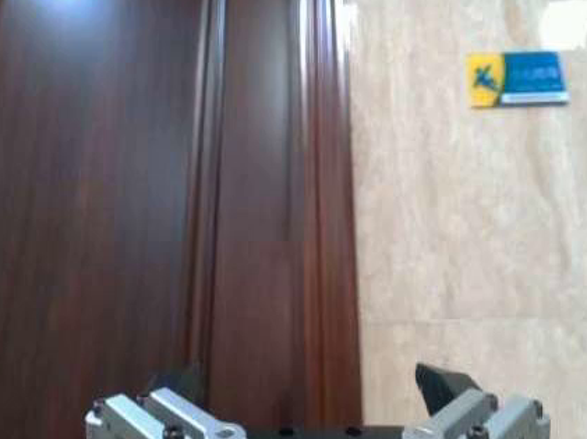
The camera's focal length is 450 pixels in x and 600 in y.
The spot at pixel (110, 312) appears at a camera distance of 22.6 in.
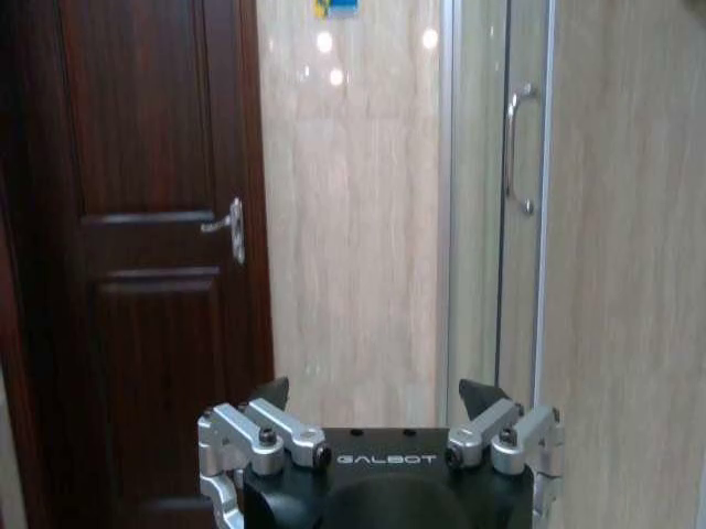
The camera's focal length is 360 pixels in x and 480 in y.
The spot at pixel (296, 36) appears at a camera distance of 37.5 in.
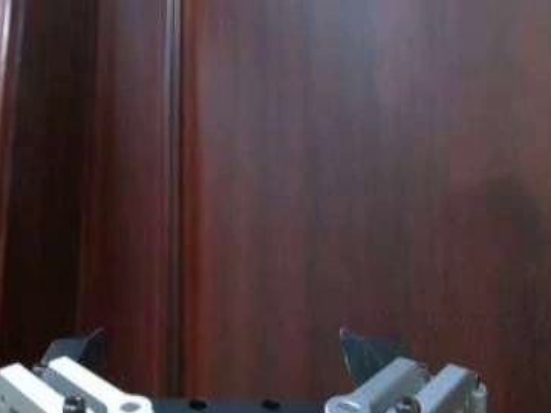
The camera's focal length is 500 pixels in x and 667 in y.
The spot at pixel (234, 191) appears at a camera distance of 17.5 in.
